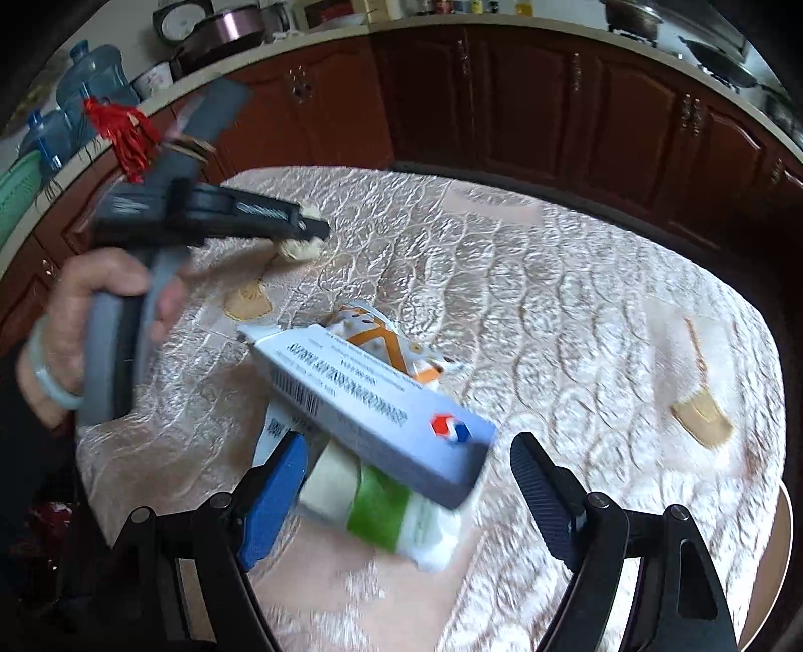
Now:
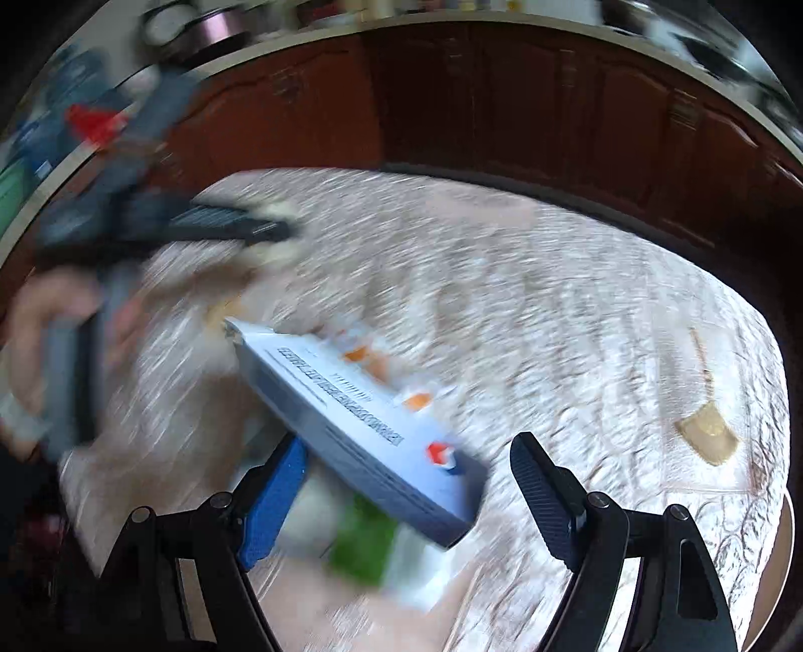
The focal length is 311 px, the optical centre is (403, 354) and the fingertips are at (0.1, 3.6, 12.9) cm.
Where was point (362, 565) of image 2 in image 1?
[374, 528]
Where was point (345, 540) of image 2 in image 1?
[359, 504]
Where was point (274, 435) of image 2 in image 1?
[292, 413]
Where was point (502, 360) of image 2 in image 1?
[507, 343]
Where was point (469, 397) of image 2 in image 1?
[474, 376]
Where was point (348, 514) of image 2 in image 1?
[362, 478]
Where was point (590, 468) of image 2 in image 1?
[588, 444]
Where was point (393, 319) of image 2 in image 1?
[405, 306]
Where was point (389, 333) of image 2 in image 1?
[402, 318]
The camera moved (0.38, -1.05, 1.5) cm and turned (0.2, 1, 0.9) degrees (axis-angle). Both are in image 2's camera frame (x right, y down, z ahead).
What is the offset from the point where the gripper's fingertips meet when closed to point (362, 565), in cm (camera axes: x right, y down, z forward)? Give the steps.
Match in image 1: (374, 528)
Lens distortion: too large to triangulate
Depth ≈ 12.3 cm
Right of the camera ≈ -2.0 cm
Down from the camera ≈ 10.1 cm
Offset = (right, down, depth) - fingertips = (-2.0, 10.1, 12.3) - (0.1, 3.6, 12.9) = (-2.1, 6.5, -0.6) cm
Between the fingers? no
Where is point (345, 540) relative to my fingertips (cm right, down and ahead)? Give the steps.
Match in image 1: (359, 504)
Lens distortion: too large to triangulate
Depth ≈ 13.0 cm
Right of the camera ≈ -2.8 cm
Down from the camera ≈ 9.1 cm
Offset = (right, down, depth) - fingertips = (-2.8, 9.1, 13.0) - (0.1, 3.6, 12.9) = (-2.9, 5.5, 0.1) cm
Between the fingers? no
